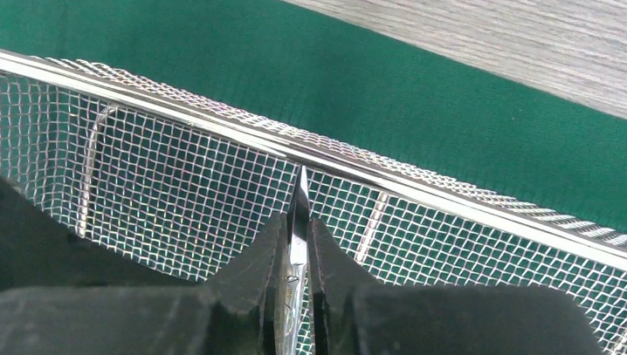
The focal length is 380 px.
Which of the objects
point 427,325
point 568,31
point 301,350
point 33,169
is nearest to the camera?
point 427,325

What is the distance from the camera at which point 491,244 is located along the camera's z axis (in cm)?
19.8

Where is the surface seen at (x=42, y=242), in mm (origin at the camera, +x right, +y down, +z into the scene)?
(-85, 20, 115)

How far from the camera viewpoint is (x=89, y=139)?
0.651ft

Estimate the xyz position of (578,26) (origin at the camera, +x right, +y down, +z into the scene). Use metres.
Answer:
(0.116, -0.066, 0.167)

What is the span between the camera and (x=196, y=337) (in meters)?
0.039

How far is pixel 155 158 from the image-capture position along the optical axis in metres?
0.199

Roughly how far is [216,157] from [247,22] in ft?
0.223

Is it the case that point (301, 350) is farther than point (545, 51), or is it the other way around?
point (301, 350)

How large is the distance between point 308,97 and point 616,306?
196mm

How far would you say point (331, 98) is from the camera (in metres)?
0.184

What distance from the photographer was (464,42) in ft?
0.567

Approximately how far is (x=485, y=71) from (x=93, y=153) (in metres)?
0.203

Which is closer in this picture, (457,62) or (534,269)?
(457,62)

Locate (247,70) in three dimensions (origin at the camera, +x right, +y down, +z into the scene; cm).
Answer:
(-3.2, -5.2, 18.4)

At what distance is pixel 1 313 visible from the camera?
3.2cm

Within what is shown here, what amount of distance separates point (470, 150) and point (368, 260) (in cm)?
7.8

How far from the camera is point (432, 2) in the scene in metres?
0.169

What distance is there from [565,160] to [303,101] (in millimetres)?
130

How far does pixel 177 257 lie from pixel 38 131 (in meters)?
0.097

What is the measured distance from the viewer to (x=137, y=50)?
0.185 metres

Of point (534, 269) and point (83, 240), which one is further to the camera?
point (534, 269)

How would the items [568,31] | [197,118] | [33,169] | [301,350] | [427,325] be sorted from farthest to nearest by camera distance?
[301,350] → [33,169] → [568,31] → [197,118] → [427,325]
